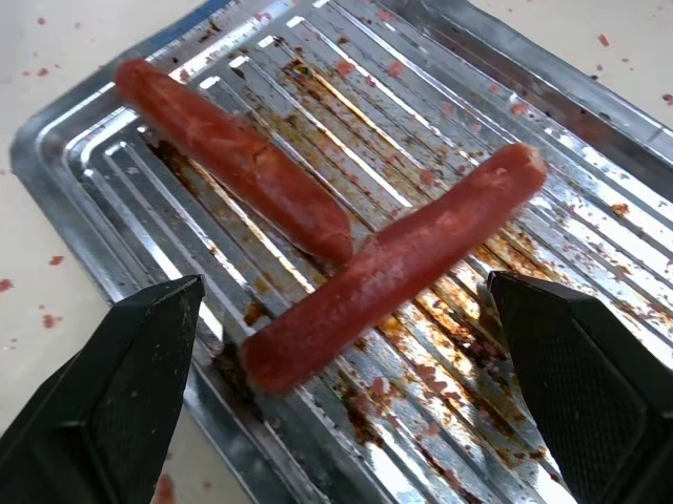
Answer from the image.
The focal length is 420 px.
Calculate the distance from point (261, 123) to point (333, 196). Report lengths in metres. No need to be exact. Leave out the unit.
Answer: 0.04
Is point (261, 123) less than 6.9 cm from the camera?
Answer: No
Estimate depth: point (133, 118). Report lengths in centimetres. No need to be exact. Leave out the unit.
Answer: 14
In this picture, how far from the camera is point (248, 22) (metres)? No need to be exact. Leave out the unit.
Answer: 0.15
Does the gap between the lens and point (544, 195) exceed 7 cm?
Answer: Yes
